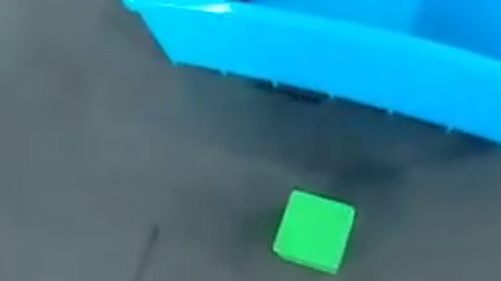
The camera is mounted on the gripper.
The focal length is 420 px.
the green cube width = 3.0 cm
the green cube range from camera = 18.6 cm
